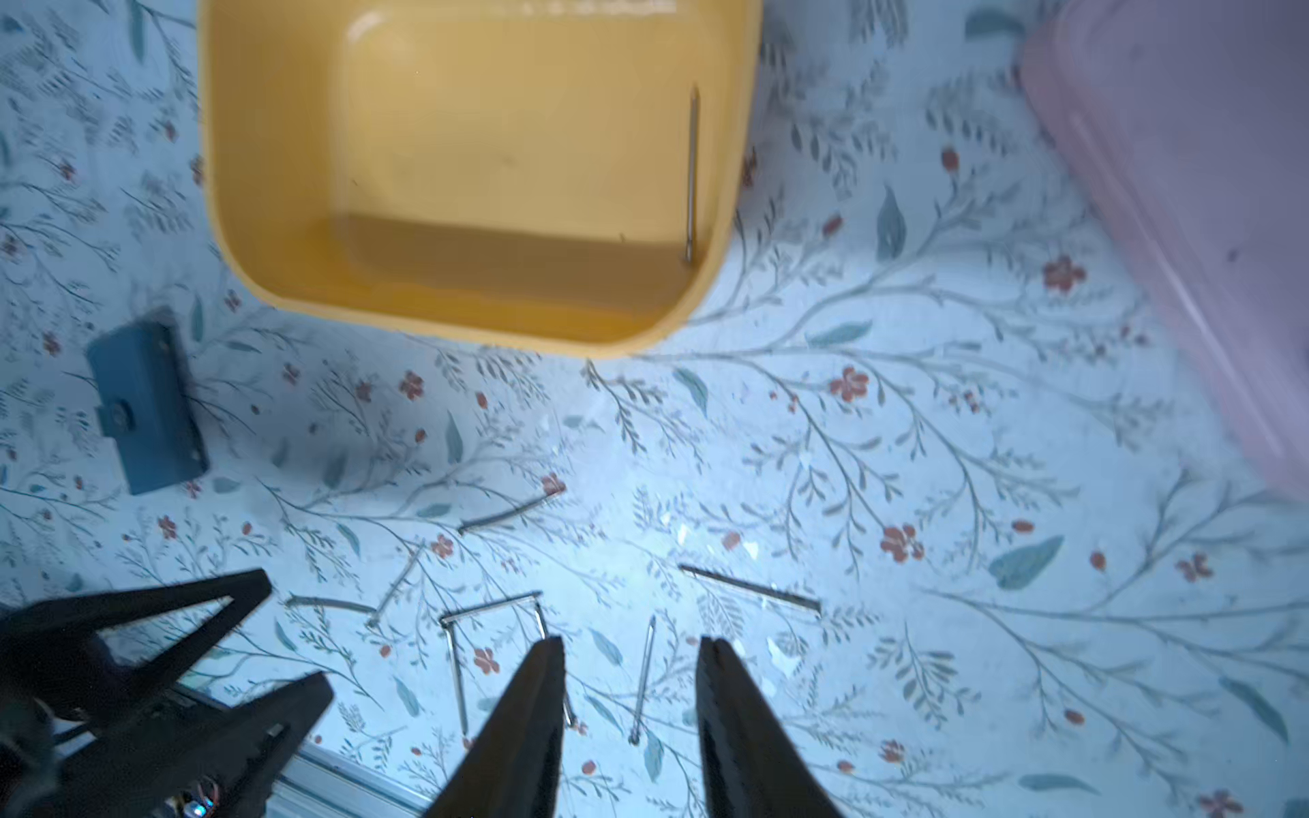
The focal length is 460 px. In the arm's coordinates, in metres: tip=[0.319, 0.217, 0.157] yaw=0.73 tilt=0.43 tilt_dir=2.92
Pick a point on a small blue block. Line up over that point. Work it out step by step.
Small blue block: pixel (144, 403)
Where the gripper would land: (712, 469)
Gap right in the image ≈ -0.385 m
Gap up in the image ≈ 0.020 m
Image right, in the arm's axes = (cos(yaw), sin(yaw)) = (cos(0.73), sin(0.73)) = (0.745, 0.667)
Image up, in the arm's axes = (-sin(yaw), cos(yaw)) = (-0.667, 0.745)
Move = gap right * image right + gap up * image up = -0.385 * (0.745, 0.667) + 0.020 * (-0.667, 0.745) = (-0.300, -0.242) m
Goal = tip + move = (0.319, 0.217) + (-0.300, -0.242) = (0.019, -0.025) m
Length of the move = sqrt((-0.300)^2 + (-0.242)^2) = 0.385 m
Already lined up (within 0.02 m)? 0.385 >= 0.02, so no
